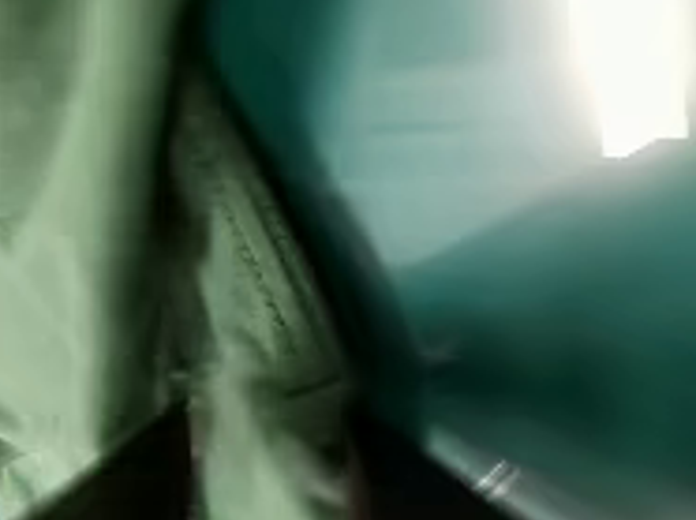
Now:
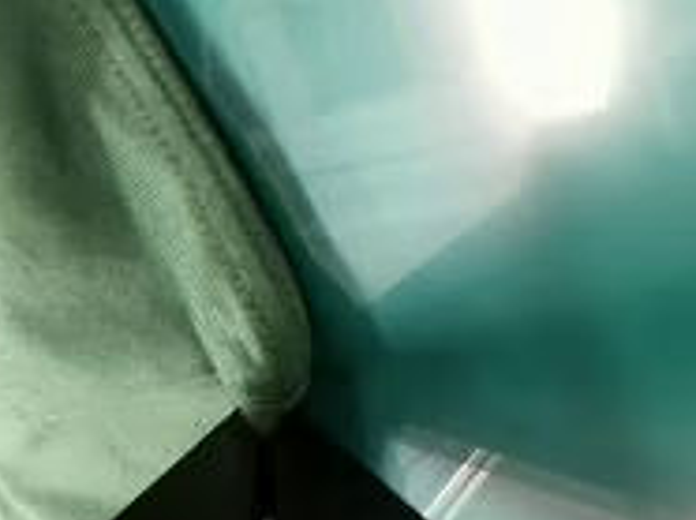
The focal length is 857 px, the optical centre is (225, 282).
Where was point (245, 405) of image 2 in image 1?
moved
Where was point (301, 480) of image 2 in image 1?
on the gripper
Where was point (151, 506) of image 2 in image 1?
on the gripper
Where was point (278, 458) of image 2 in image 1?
on the gripper
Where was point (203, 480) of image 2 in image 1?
on the gripper
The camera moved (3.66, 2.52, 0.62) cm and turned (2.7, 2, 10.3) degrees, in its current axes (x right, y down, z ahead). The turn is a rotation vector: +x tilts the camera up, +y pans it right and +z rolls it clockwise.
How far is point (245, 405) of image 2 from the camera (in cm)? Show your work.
Same point in image 1: it moved, so can't triangulate
Depth ≈ 15.2 cm
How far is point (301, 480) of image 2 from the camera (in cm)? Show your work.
Same point in image 1: it moves with the camera, so can't triangulate
Depth ≈ 12.6 cm
